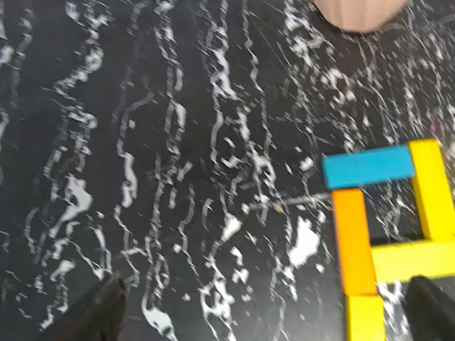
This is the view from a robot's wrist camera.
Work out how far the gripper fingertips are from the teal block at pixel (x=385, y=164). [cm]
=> 23.7
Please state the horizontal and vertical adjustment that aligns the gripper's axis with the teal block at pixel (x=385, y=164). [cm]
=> right by 12.1 and down by 7.7
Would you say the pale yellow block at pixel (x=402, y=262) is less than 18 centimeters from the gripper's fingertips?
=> No
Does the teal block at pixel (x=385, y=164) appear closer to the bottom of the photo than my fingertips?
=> No
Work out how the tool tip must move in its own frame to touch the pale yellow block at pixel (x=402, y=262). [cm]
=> right by 12.6, down by 13.8 and forward by 12.7
